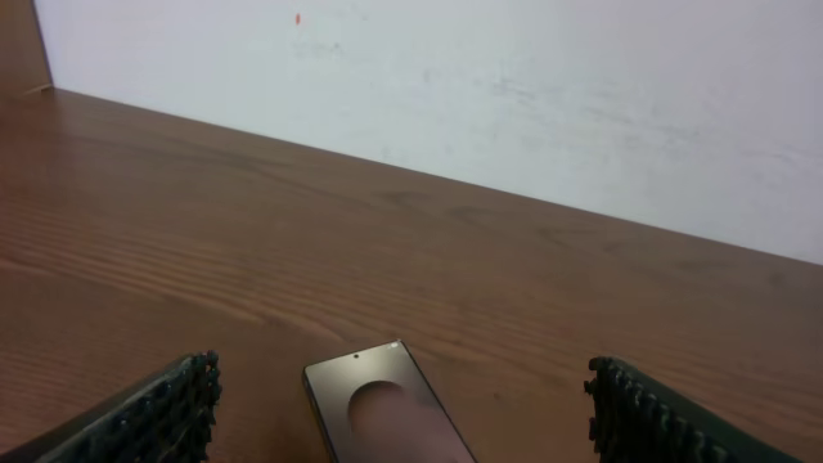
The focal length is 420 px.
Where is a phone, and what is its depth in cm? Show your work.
Pixel: (383, 422)
Endpoints: (324, 438), (436, 398)
Size in pixels = sqrt((436 - 324)**2 + (438 - 398)**2) = 119 px
Actual size ~ 7.6 cm
Distance = focal length * actual size / size in pixels = 420 * 7.6 / 119 = 26.8 cm
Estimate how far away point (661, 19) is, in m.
0.502
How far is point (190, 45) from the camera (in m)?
0.560
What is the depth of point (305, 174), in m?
0.535
